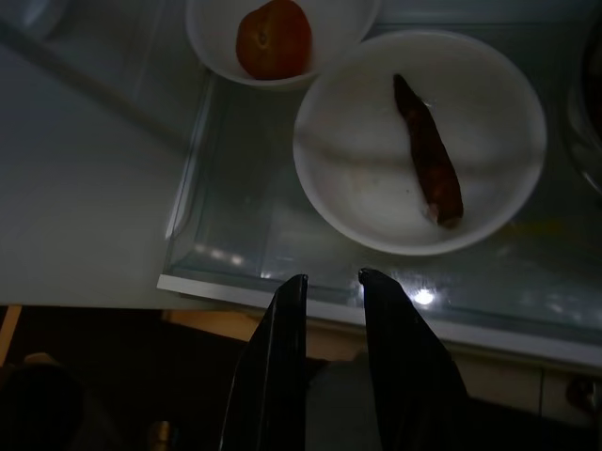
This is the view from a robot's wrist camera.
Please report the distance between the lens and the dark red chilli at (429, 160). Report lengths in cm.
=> 26.1 cm.
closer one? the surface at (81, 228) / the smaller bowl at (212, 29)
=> The surface at (81, 228).
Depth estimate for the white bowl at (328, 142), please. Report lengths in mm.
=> 279 mm.
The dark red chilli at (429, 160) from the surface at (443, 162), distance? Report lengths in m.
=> 0.009 m.
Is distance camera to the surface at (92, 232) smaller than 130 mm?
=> No.
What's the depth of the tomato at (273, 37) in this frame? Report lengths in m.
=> 0.282 m.
